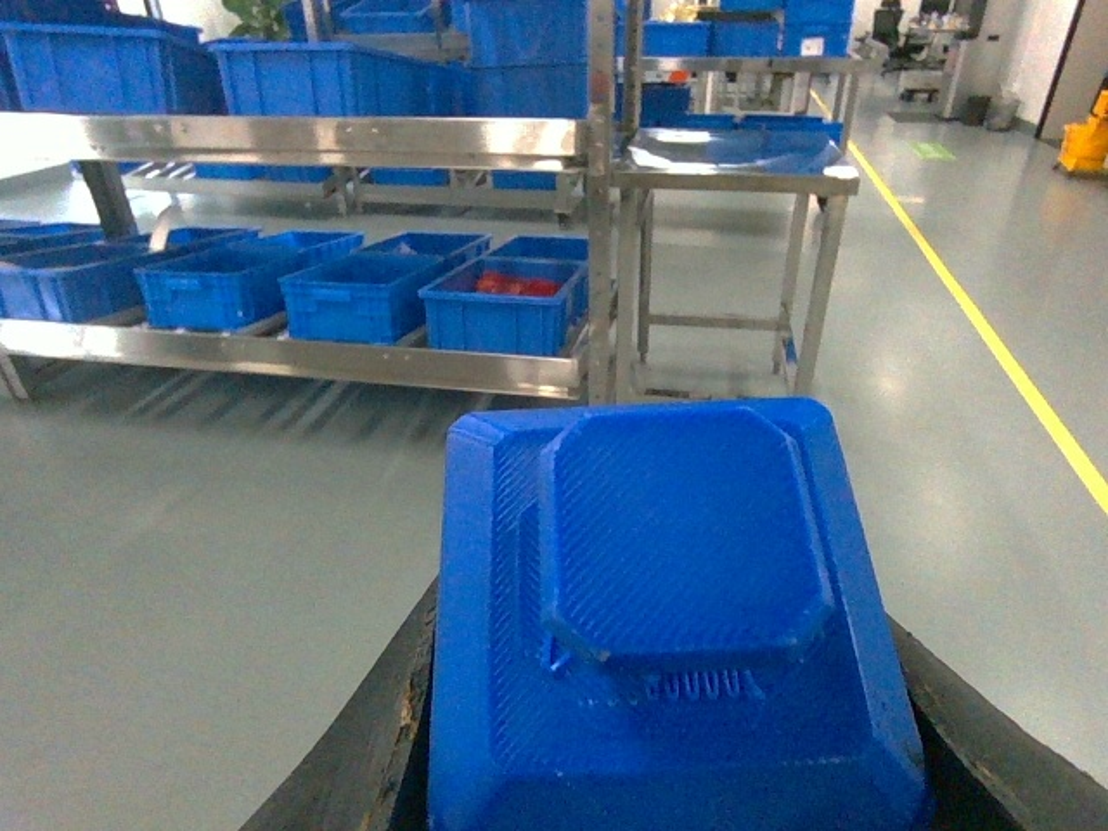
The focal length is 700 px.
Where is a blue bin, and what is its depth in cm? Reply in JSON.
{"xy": [670, 658], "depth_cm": 6.2}
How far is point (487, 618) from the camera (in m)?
0.068
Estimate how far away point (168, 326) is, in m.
2.001
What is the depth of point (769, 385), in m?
2.392
